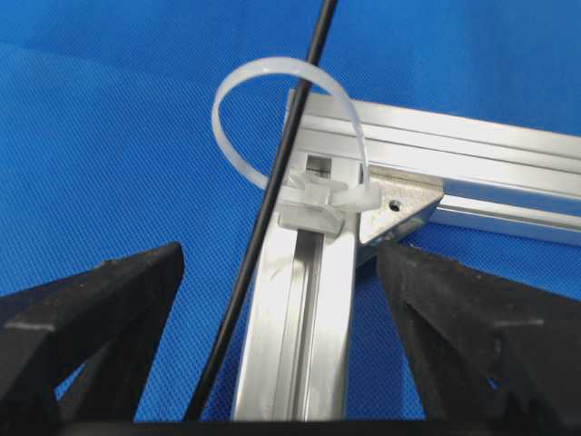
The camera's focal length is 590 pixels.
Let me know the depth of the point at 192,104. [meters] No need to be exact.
Approximately 0.24 m.
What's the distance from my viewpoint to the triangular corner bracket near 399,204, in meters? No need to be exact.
Approximately 0.20 m.
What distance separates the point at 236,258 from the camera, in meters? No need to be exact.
Approximately 0.21 m.
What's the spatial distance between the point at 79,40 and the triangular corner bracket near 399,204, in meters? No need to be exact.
Approximately 0.16 m.
